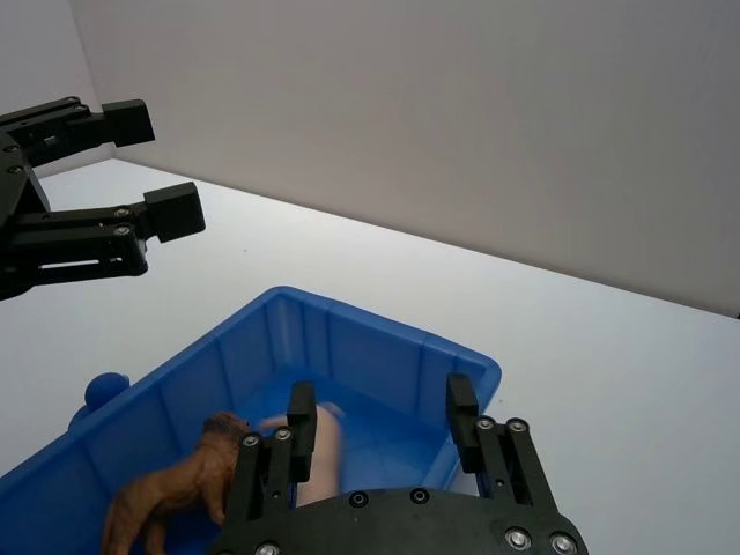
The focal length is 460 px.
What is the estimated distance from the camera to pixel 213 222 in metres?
0.61

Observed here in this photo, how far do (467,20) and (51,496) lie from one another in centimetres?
49.3

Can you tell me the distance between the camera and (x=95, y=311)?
45.5cm

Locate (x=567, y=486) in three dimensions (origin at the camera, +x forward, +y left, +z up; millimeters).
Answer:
(290, -127, -134)

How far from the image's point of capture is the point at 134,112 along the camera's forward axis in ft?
0.70

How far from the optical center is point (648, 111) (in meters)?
0.40

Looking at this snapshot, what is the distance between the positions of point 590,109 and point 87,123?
16.11 inches

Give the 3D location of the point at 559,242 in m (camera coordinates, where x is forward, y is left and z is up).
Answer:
(0.496, -0.208, 0.039)

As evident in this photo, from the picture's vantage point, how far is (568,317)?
0.44 metres

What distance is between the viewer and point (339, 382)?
356 mm

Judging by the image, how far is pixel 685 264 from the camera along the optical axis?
0.44 m

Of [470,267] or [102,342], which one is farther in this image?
[470,267]

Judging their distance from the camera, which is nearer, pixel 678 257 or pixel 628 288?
pixel 678 257

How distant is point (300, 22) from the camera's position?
530 mm

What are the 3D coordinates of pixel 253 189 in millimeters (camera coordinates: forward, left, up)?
(700, 177, 137)

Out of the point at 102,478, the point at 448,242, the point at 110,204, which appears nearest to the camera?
the point at 102,478

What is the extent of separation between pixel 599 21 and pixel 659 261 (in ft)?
0.77

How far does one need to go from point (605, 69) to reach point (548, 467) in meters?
0.34

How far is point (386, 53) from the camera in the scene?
1.632 feet

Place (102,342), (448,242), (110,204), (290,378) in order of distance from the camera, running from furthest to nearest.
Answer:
(110,204)
(448,242)
(102,342)
(290,378)

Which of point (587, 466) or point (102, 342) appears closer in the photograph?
point (587, 466)

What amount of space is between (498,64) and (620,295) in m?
0.26
